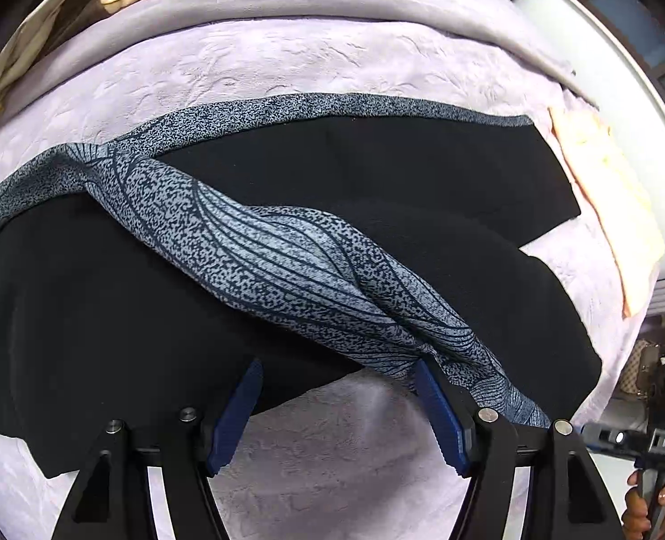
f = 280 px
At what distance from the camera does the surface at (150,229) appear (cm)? 11.2 cm
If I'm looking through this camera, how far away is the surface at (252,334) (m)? 0.127 m
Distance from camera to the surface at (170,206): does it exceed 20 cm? No
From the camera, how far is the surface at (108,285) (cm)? 11.4 cm
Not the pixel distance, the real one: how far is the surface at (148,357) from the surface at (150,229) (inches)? 2.5 in
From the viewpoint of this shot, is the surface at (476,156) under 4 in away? No
